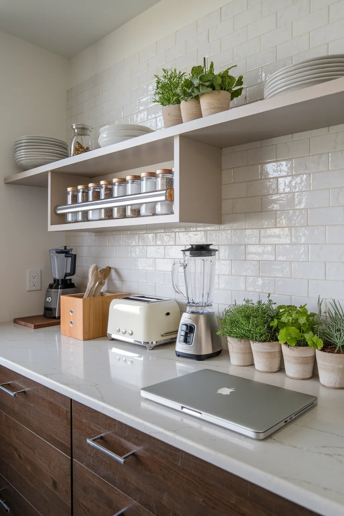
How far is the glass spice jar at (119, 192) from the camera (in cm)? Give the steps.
Endpoints: (119, 177), (119, 218)
True span ~ 19.7 cm
Span in the image = 218 - 177 = 41 px
Focal length ~ 390 px
Depth = focal length * true span / span in the image = 390 * 19.7 / 41 = 187.4 cm
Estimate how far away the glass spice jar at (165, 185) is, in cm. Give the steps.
Endpoints: (164, 168), (164, 214)
True span ~ 19.2 cm
Span in the image = 214 - 168 = 46 px
Depth = focal length * true span / span in the image = 390 * 19.2 / 46 = 162.8 cm
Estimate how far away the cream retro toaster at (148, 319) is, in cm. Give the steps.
Endpoints: (107, 322), (180, 322)
True span ~ 33.1 cm
Span in the image = 180 - 107 = 73 px
Depth = focal length * true span / span in the image = 390 * 33.1 / 73 = 176.8 cm
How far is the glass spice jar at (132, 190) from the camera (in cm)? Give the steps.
Endpoints: (133, 175), (133, 217)
True span ~ 19.6 cm
Span in the image = 217 - 175 = 42 px
Depth = focal length * true span / span in the image = 390 * 19.6 / 42 = 182.0 cm
